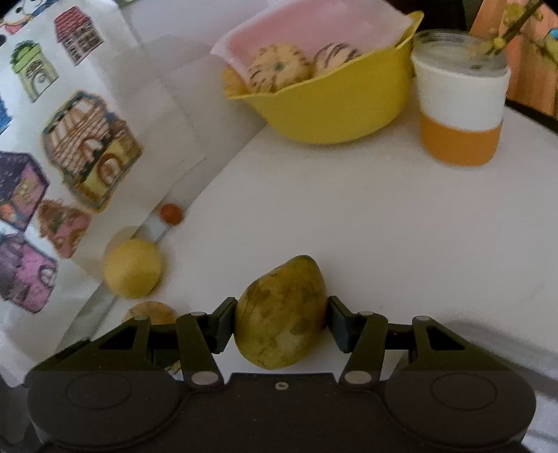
(1) Tell me how far into the scene the surface at (x=149, y=77) sits, measured from the camera. Answer in m. No need to be exact.
Solution: 0.20
(2) Given the surface at (x=225, y=259) and the surface at (x=230, y=123), return the one farther from the camera.
Solution: surface at (x=230, y=123)
(3) Estimate, in the real 3D scene, the distance from the surface at (x=225, y=259) to the surface at (x=378, y=280). Answer in m. No need to be exact.
Solution: 0.13
(4) What depth does the camera see the surface at (x=389, y=168) at in m? No need to be exact.
Solution: 0.21
(5) Is it the surface at (x=179, y=112) or the surface at (x=378, y=32) that's farther from the camera?
Solution: surface at (x=179, y=112)
(6) Please tell me the depth of the surface at (x=378, y=280) as seen from the camera. Answer in m. No need to be exact.
Solution: 0.16
(7) Kindly provide the distance between the surface at (x=149, y=77) and the surface at (x=378, y=32). Answer in m. No need to be exact.
Solution: 0.22
